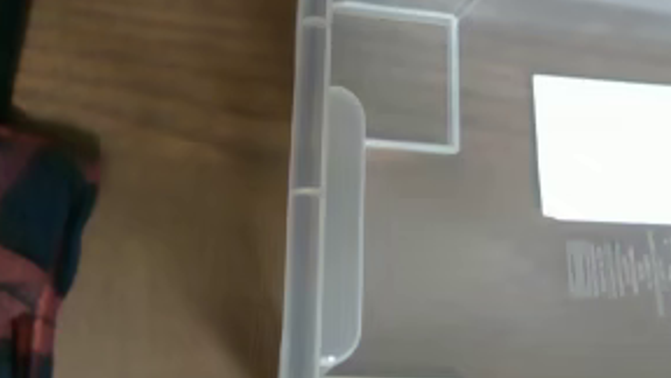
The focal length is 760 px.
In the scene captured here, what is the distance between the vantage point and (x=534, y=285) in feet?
1.150

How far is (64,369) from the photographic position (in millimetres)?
310

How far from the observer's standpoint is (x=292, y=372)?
199 mm

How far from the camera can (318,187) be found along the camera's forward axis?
0.209 meters

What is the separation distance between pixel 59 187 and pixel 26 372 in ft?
0.229

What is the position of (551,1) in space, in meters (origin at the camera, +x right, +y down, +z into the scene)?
(0.101, -0.089, 0.350)

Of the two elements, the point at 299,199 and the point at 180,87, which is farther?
the point at 180,87

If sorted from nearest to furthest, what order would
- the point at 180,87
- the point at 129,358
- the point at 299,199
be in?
1. the point at 299,199
2. the point at 129,358
3. the point at 180,87

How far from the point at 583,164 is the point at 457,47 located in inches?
3.26

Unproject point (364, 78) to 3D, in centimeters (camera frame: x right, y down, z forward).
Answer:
(1.4, -5.3, 35.6)

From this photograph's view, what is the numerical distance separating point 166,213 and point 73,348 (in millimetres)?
66

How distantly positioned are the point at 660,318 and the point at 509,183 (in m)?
0.094

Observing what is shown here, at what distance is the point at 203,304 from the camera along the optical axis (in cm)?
32.5

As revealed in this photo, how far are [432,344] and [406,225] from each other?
0.052 m

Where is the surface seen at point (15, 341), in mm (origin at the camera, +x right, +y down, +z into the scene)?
(-116, 55, 279)

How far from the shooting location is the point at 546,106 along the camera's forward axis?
37.0 centimetres

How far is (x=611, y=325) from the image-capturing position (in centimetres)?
35.4

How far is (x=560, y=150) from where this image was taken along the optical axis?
36.6cm

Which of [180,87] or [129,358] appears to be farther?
[180,87]

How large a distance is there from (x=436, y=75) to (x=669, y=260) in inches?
5.57

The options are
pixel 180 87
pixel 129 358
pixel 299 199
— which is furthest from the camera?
pixel 180 87

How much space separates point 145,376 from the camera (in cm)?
31.5
